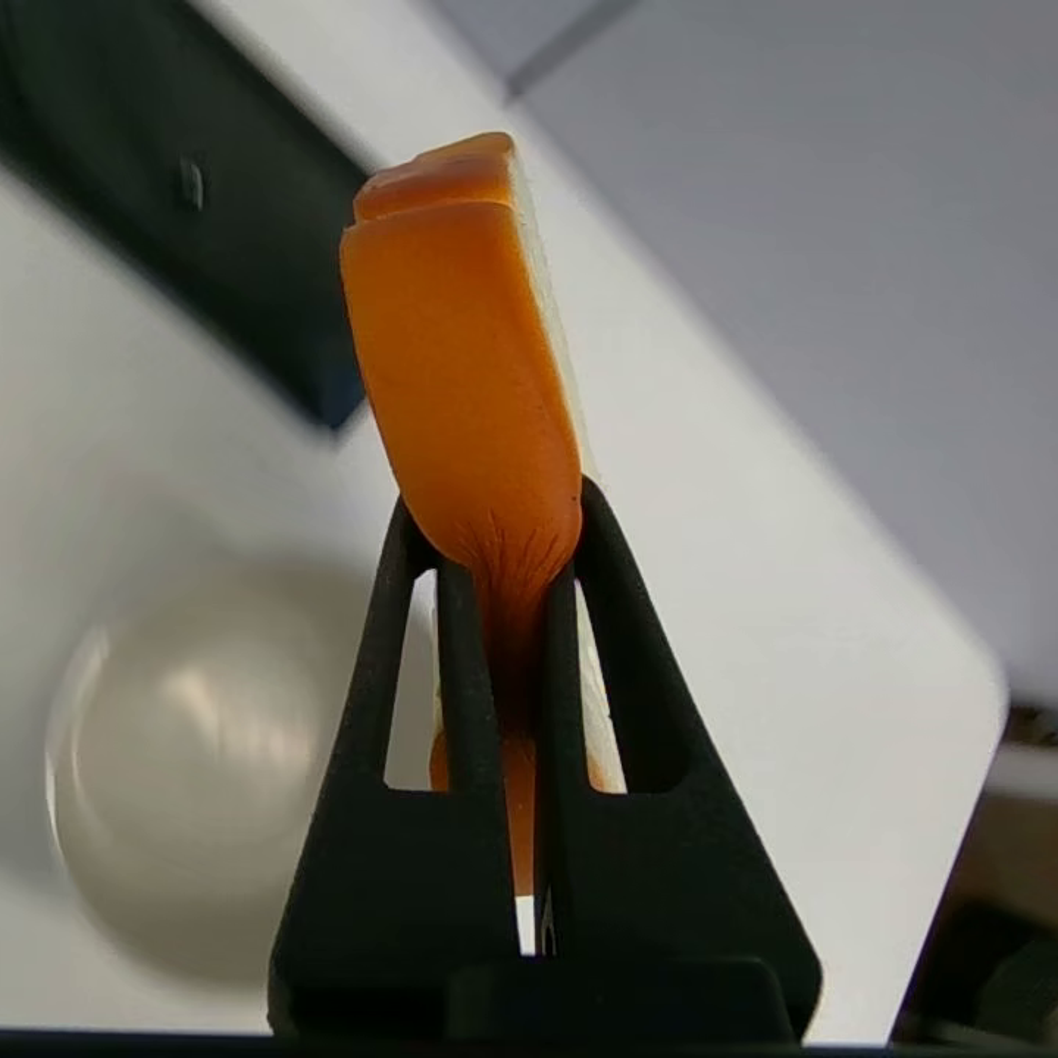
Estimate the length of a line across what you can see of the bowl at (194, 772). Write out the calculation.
Actual size ≈ 11.5 cm
Opposite edges: (128, 953), (238, 563)
Apparent size = √((238 − 128)² + (953 − 563)²) = 405 px
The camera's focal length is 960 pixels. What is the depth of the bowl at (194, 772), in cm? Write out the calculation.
Distance from the camera = focal length × actual size ÷ apparent size = 960 × 11.5 ÷ 405 = 27.3 cm
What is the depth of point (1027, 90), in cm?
25.9
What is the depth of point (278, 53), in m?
0.322
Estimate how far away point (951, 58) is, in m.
0.262
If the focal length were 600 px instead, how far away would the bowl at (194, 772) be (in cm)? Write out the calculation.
Distance from the camera = focal length × actual size ÷ apparent size = 600 × 11.5 ÷ 405 = 17.0 cm
